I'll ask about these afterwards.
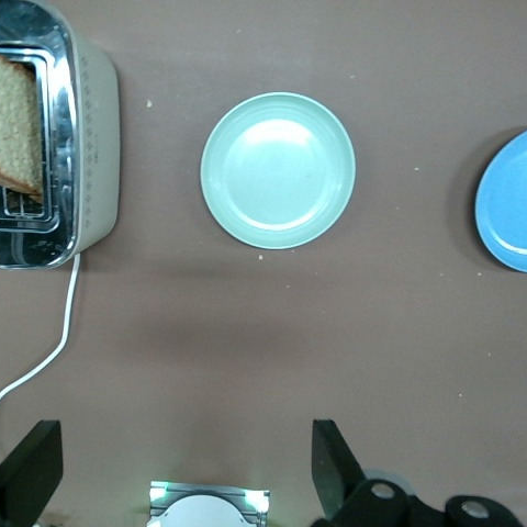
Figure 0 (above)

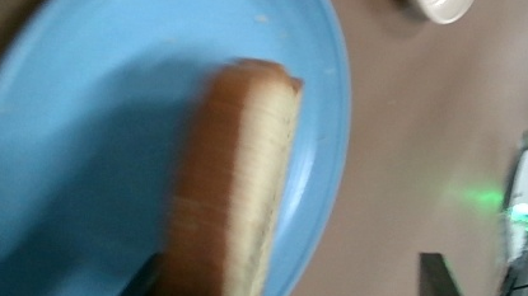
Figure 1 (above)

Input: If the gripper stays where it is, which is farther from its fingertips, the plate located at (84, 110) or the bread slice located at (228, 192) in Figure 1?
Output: plate
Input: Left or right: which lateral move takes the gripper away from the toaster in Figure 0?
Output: right
